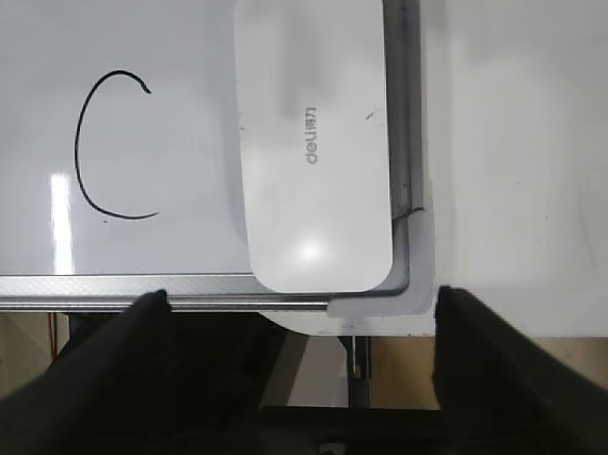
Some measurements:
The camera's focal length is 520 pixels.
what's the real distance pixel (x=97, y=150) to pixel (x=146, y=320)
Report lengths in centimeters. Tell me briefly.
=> About 18.2 cm.
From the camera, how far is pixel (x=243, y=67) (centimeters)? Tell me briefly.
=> About 21.7 cm.
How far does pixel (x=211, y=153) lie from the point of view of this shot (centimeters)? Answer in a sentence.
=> The camera is 25.4 cm from pixel (x=211, y=153).
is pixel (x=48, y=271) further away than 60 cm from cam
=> Nope.
